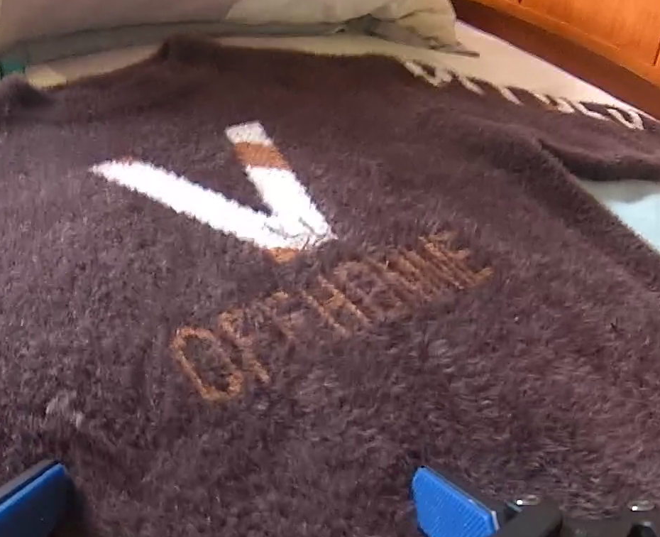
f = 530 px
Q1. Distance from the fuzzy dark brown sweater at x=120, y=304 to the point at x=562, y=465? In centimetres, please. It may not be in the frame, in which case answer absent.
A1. 17.2 centimeters

